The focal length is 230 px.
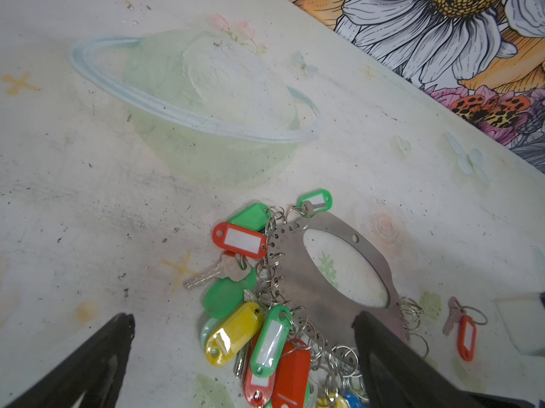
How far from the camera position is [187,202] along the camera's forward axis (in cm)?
18.9

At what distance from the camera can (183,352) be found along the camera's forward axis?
0.513ft

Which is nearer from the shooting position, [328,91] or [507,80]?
[328,91]

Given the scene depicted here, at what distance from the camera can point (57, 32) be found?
0.178 meters

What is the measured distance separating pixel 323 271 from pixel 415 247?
15.2cm

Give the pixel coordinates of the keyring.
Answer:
[300, 279]

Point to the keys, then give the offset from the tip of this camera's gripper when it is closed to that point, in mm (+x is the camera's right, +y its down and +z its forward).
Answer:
(464, 333), offset (229, 90, 203)

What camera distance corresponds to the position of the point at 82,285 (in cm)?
13.8

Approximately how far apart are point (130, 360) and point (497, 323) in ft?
1.425

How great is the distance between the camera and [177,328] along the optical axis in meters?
0.159

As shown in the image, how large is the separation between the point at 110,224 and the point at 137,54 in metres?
0.164

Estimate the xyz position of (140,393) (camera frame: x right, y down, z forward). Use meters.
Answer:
(-0.083, 0.111, 0.137)

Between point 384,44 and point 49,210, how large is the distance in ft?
1.877

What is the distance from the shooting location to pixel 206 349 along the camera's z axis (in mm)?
160

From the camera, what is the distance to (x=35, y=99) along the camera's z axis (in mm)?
154

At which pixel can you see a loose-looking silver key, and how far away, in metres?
(215, 272), 0.184 metres

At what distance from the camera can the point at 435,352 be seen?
27.2 cm

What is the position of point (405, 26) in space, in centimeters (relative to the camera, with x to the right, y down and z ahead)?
(23.7, -30.1, 43.8)

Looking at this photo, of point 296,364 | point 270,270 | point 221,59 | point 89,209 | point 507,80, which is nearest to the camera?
point 89,209

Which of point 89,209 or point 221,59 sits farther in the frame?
point 221,59
